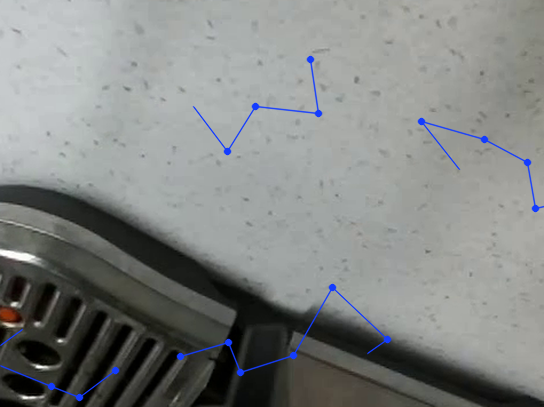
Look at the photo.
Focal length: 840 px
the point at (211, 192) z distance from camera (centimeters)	34.3
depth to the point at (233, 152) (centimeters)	32.5
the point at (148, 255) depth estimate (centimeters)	36.1
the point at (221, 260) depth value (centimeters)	37.0
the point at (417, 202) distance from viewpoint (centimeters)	32.2
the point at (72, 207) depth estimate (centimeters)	35.8
